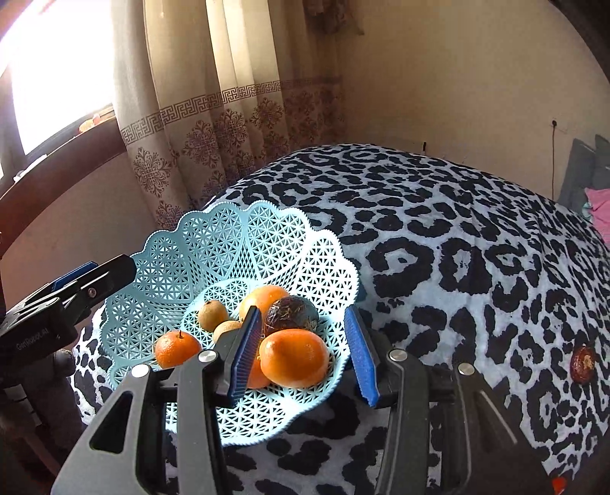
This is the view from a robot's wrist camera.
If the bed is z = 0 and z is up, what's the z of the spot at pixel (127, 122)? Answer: 17.6 cm
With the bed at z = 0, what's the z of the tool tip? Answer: 6.3 cm
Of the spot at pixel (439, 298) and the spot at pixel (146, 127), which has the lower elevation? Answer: the spot at pixel (439, 298)
